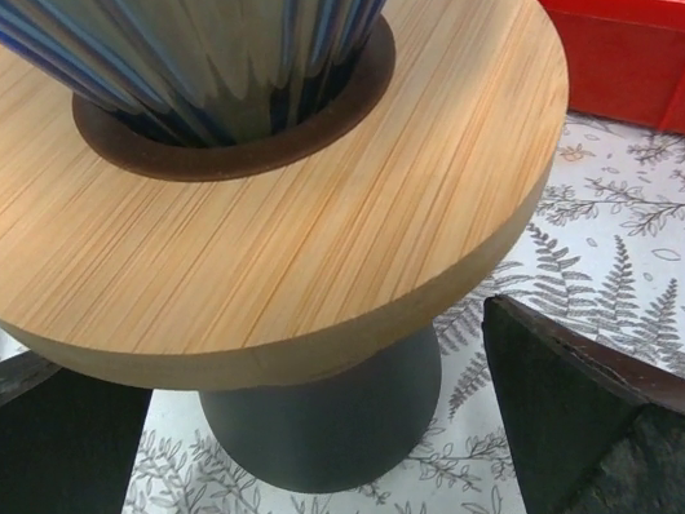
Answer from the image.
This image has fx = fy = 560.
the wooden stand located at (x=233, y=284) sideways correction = 11 mm left
